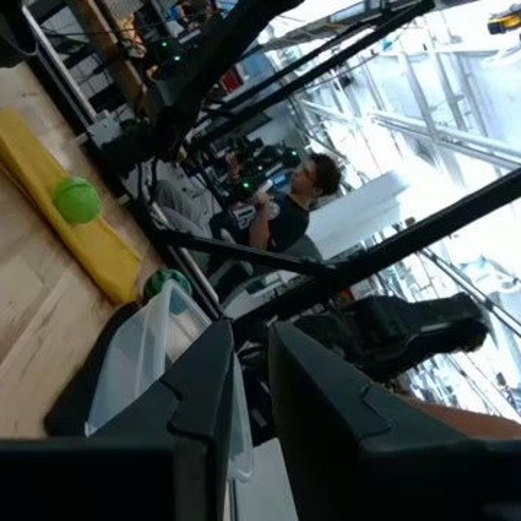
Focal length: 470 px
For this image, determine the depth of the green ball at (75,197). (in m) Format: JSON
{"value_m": 0.496}

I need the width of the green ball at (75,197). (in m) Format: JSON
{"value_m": 0.052}

